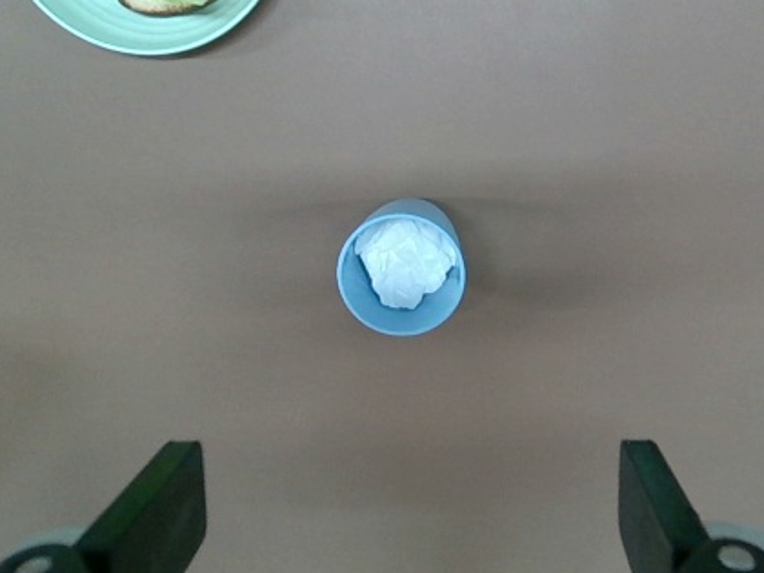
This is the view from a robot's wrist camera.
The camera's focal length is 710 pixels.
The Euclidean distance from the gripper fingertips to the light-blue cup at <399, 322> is 11.5 inches.
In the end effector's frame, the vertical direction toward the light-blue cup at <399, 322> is down.
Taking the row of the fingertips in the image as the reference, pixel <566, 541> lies below it.
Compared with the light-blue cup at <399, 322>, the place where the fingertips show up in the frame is lower.
